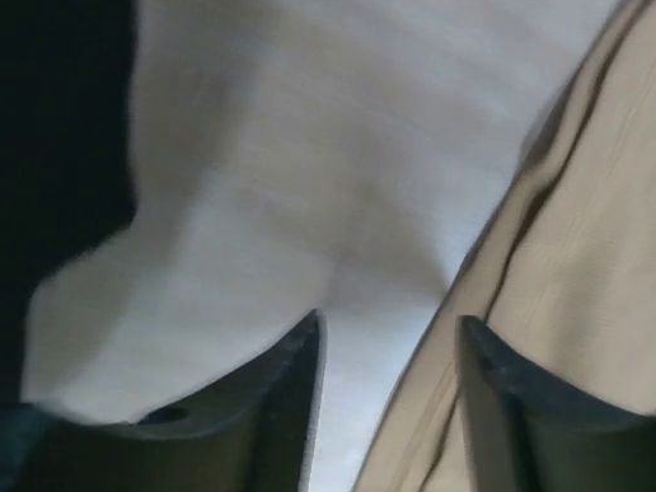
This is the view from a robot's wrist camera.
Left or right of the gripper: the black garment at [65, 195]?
left
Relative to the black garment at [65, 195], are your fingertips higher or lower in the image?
lower
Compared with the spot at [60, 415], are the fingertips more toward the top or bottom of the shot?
top
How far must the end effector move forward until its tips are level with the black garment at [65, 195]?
19 millimeters
